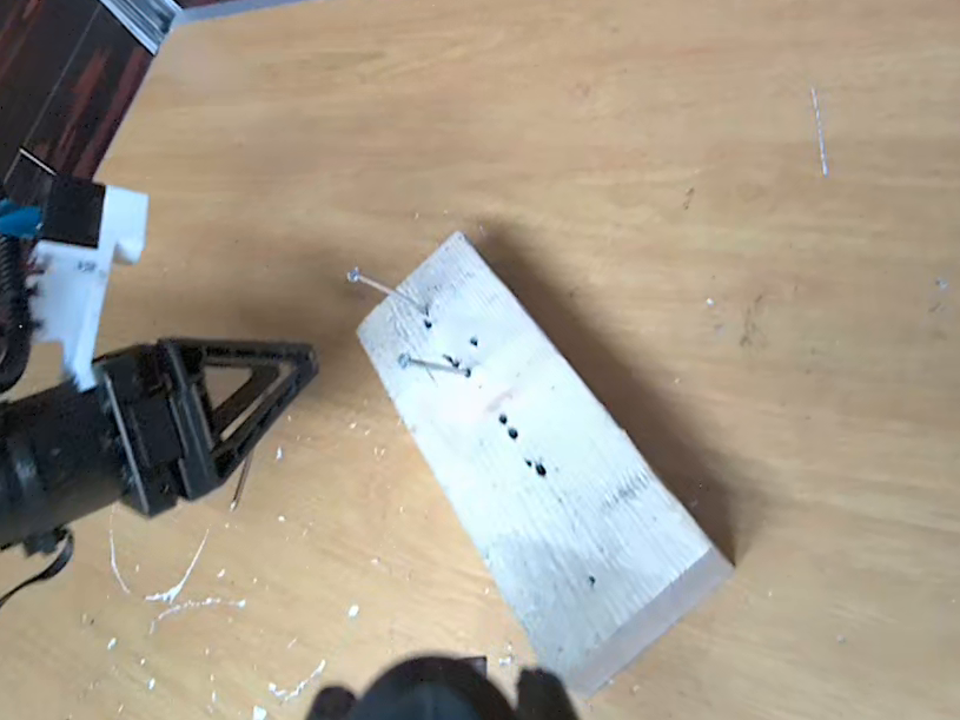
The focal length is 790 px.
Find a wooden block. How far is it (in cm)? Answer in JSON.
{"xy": [603, 561], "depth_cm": 31.3}
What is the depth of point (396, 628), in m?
0.39
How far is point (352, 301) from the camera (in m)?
0.50
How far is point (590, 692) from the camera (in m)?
0.33
